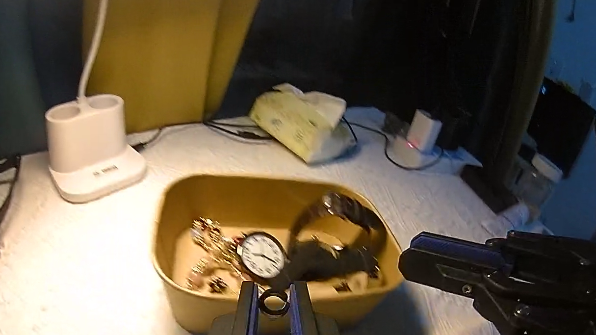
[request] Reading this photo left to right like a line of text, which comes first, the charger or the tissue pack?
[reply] The tissue pack
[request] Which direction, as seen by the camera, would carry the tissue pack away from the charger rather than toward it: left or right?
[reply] Left
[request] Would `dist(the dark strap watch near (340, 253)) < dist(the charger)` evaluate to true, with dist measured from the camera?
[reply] Yes
